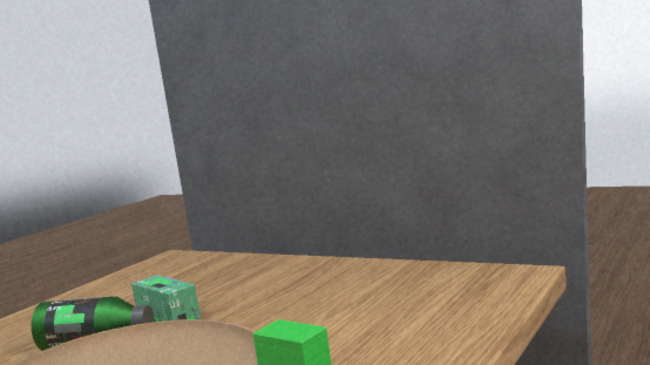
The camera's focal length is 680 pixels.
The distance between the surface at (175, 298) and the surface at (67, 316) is 0.114 m.
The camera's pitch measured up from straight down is 81 degrees.
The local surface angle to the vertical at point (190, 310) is 0 degrees.
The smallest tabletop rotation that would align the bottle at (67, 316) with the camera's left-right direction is 7 degrees.
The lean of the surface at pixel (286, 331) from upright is 90 degrees.
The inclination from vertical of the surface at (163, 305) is 1 degree.
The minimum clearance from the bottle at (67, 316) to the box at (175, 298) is 0.026 m.
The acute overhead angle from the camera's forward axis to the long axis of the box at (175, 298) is 43 degrees.
